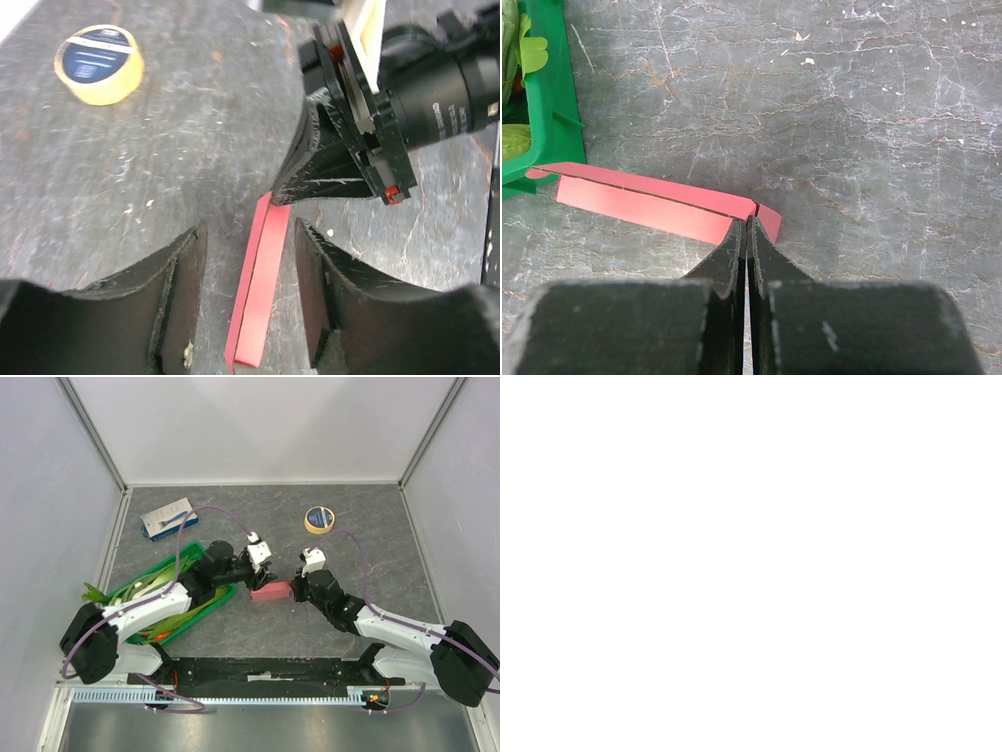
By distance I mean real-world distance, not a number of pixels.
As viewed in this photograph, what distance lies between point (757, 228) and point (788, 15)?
0.220 metres

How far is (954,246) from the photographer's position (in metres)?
0.204

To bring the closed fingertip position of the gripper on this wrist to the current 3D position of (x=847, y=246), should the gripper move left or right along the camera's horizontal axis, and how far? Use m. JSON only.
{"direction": "right", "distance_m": 0.072}

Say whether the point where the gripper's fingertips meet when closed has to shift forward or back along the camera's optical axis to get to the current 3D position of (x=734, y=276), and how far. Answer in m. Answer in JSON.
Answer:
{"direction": "back", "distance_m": 0.068}

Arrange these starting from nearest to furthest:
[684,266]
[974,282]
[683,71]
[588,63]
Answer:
[974,282] < [684,266] < [683,71] < [588,63]

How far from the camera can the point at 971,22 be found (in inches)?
9.06

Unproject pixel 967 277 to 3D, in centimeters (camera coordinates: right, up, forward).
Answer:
(14.3, -5.9, 20.0)

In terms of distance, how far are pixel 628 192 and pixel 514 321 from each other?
20.8 centimetres

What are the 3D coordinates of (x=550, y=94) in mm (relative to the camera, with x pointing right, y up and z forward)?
(-159, 74, 240)

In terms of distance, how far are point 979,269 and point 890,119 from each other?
4.69 inches

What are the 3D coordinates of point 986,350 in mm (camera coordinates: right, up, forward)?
(148, -102, 190)

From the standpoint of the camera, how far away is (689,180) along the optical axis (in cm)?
25.6

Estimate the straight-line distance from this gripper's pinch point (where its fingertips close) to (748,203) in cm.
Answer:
1.4

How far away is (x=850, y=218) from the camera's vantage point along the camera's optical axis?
0.222 metres

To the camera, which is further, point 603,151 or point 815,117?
point 603,151

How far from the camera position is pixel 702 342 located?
0.033m

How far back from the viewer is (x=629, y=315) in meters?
0.032

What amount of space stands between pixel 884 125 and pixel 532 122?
26.2 cm

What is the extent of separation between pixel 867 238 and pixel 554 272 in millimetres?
264

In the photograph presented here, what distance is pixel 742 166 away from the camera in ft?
0.814

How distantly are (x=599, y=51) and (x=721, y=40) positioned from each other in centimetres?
12.8

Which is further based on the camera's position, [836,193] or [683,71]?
[683,71]

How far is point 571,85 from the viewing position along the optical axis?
29.4 cm

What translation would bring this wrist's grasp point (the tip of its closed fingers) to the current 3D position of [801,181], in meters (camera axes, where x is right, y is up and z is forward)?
(0.041, 0.023, 0.086)

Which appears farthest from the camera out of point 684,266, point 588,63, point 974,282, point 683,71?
point 588,63

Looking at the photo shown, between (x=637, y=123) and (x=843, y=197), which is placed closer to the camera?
(x=843, y=197)

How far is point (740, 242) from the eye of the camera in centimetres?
11.1
